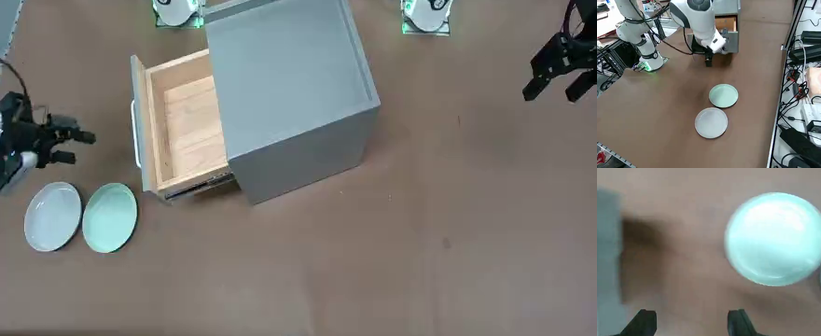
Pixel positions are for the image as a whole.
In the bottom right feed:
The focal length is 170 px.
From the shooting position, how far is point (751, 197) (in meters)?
0.360

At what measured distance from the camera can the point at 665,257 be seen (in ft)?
1.499

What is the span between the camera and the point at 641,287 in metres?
0.503

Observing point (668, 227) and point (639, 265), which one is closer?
point (668, 227)

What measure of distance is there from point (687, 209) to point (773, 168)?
0.205m

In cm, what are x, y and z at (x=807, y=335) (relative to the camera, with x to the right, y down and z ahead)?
(20.9, 17.6, 34.9)

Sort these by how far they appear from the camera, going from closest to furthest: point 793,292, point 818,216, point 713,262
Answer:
point 818,216
point 793,292
point 713,262

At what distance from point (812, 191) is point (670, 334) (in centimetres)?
50.3

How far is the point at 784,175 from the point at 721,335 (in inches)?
15.41

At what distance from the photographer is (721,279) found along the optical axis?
405 millimetres

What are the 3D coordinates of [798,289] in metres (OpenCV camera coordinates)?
(0.185, 0.078, 0.346)

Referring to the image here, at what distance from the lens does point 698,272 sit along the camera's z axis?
16.73 inches

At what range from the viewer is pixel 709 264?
16.21 inches

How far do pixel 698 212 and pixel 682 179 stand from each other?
0.293 ft

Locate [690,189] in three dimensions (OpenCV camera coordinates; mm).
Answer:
(-44, -151, 407)

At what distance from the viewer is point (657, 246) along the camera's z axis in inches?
18.16

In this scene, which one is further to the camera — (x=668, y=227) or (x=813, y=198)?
(x=668, y=227)

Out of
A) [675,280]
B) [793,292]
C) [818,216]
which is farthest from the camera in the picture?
[675,280]

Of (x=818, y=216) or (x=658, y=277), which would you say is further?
(x=658, y=277)

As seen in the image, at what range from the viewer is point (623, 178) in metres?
0.476

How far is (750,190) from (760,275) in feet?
0.593

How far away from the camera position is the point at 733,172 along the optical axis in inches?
14.43

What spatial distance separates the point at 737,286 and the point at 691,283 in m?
0.120
